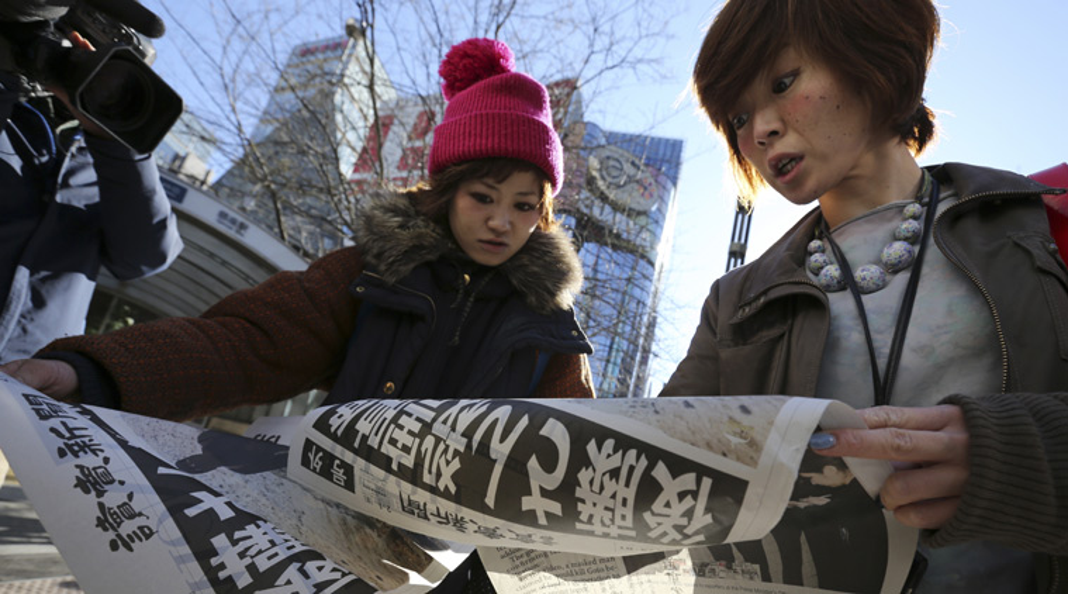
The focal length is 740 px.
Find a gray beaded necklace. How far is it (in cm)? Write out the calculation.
Position in the image: (887, 258)
Opposite edges: (819, 285), (929, 190)
Span in pixels = √((929 − 819)² + (285 − 190)²) = 145 px
Physical span ≈ 17.3 cm
Depth = focal length × physical span / span in pixels = 740 × 17.3 / 145 = 88.3 cm
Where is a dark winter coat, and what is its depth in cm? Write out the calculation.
Position in the image: (344, 352)
Opposite edges: (48, 356), (571, 297)
Span in pixels = √((571 − 48)² + (356 − 297)²) = 526 px
Physical span ≈ 78.5 cm
Depth = focal length × physical span / span in pixels = 740 × 78.5 / 526 = 110.4 cm
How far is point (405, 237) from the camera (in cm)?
116.9
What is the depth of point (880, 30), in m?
0.93
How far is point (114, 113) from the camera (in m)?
1.15
